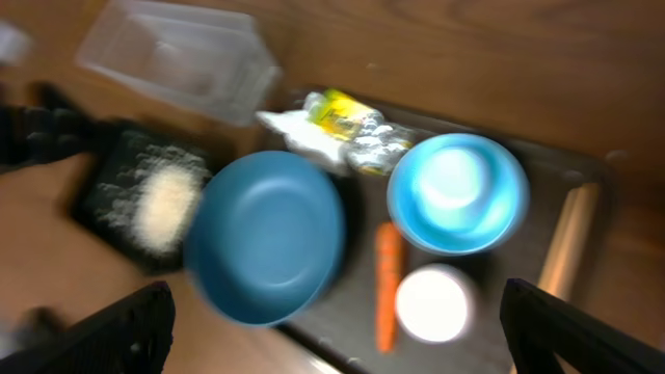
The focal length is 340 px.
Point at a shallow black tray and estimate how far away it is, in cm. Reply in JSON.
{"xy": [330, 328], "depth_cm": 37.5}
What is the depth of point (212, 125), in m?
0.530
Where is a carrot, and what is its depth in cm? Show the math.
Location: (389, 238)
Edges: (389, 222), (389, 351)
Size in the image = 351 - 222 = 129 px
Actual size ≈ 13.0 cm
Depth = focal length * actual size / size in the image = 340 * 13.0 / 129 = 34.3 cm
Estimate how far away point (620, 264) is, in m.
0.304
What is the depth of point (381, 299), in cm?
34.6
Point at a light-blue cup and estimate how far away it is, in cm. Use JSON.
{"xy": [458, 187], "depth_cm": 28.7}
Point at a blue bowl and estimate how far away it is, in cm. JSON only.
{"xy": [264, 240], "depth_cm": 43.4}
